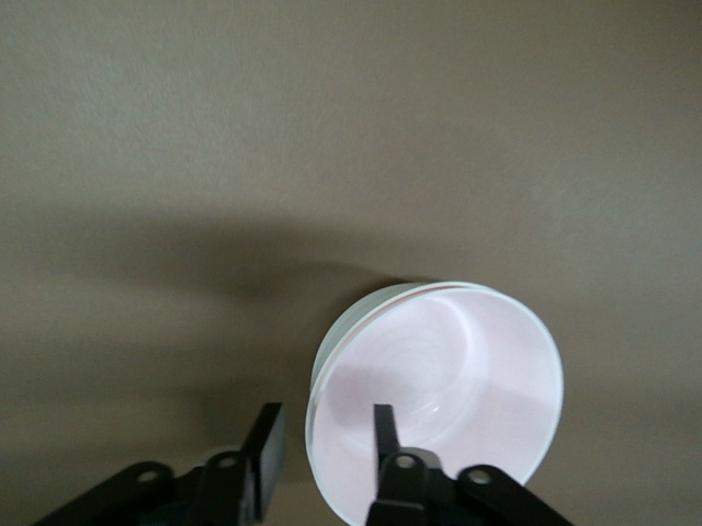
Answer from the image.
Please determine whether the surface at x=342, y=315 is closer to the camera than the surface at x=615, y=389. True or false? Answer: true
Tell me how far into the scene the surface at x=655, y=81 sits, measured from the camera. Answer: around 0.240 metres
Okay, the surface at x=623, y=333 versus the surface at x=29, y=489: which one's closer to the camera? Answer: the surface at x=29, y=489
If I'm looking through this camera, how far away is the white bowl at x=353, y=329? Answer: around 0.179 metres
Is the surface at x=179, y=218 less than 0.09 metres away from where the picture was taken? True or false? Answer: false
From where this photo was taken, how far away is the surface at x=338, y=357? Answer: around 0.169 metres
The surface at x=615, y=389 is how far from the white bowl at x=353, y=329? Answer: around 0.217 metres
